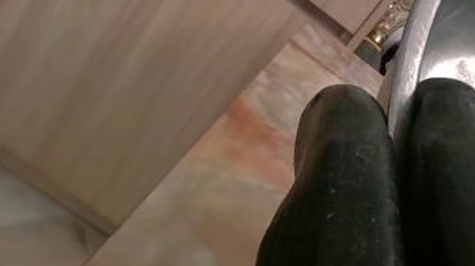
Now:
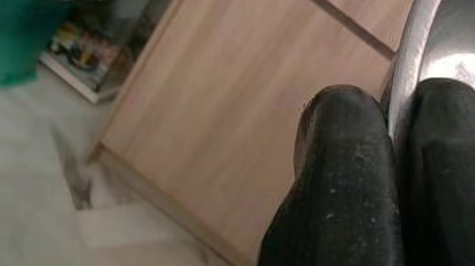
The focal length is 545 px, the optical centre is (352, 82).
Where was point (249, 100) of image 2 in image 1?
[123, 52]
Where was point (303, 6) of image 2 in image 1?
out of view
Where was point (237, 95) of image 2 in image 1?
[108, 46]
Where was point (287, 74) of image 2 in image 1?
[167, 19]
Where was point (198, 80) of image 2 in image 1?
[57, 27]
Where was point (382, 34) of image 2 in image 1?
out of view
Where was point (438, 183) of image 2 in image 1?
on the gripper
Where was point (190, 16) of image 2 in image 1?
out of view
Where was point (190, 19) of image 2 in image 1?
out of view
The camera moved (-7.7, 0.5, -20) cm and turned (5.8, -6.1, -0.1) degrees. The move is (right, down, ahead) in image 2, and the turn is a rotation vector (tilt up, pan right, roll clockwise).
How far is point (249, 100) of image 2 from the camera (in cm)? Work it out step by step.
In image 1: (123, 52)
Lens distortion: small
Without the rotation = (123, 52) rotated by (-5.8, 6.1, 0.1) degrees = (189, 107)
Shift in x = 189 - 249 = -60 px
Pixels from centre = 189 - 352 = -163 px
Depth = (focal length * move right - pixels from centre * move ahead) / shift = (545 * (-7.7) - (-163) * (-20)) / (-60) = (-4196.5 - 3260) / (-60) = -7456.5 / (-60) = 124.3 cm
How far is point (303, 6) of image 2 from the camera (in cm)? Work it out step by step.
In image 1: out of view, so can't triangulate
Estimated depth ≈ 113.7 cm
